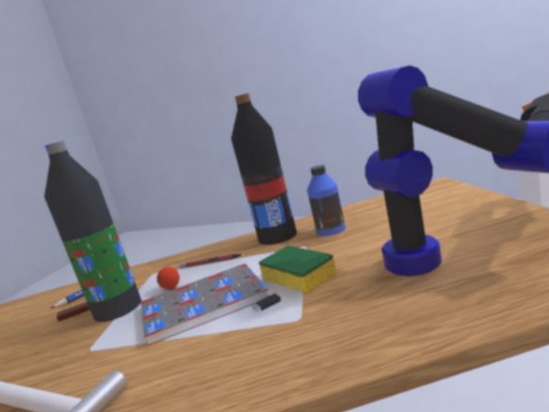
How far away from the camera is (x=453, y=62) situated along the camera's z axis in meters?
2.615

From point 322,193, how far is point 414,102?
0.998 feet

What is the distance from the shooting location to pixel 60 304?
2.733 ft

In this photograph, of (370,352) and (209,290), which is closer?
(370,352)

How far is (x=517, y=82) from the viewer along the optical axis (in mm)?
2520

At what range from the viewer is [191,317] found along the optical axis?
633mm

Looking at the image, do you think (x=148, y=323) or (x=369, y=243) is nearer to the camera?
(x=148, y=323)

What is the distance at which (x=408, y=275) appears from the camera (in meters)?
0.627

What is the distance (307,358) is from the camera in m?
0.502

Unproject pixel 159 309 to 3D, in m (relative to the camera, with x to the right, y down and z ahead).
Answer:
(-0.188, 0.170, 0.683)

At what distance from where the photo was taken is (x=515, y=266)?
588mm

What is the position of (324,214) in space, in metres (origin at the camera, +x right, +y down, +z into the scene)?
(0.101, 0.017, 0.847)

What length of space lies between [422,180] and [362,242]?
22.2 centimetres

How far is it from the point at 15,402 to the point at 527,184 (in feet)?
7.441

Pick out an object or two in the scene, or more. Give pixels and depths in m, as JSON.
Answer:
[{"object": "ball", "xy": [167, 278], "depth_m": 0.768}, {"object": "sponge", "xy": [298, 268], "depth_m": 0.662}, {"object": "book", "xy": [200, 303], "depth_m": 0.672}, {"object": "block", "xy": [72, 311], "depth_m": 0.775}]

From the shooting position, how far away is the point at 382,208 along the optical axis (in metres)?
0.939

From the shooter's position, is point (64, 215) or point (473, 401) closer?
point (64, 215)

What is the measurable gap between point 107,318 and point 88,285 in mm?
66
